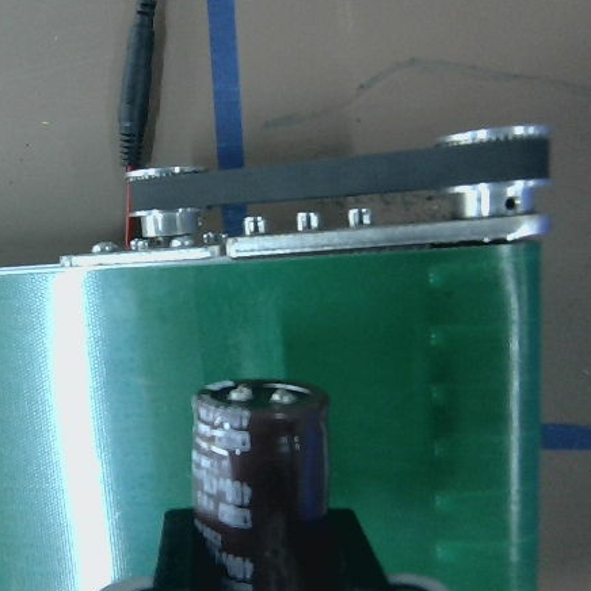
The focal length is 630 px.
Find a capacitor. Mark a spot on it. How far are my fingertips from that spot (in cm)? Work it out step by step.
Where the fingertips would meet: pixel (259, 547), depth ≈ 16.0 cm
Capacitor: pixel (258, 458), depth ≈ 13.0 cm
Forward = object depth − fingertip depth = 13.0 − 16.0 = -3.0 cm
Right of the fingertips ≈ -0.2 cm
Down from the fingertips ≈ -3.0 cm
Straight-line distance = √(forward² + right² + down²) = √((-3.0)² + (-0.2)² + (-3.0)²) = 4.2 cm
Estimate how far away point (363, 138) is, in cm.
22.2
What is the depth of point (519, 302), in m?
0.159
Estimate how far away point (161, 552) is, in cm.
13.1
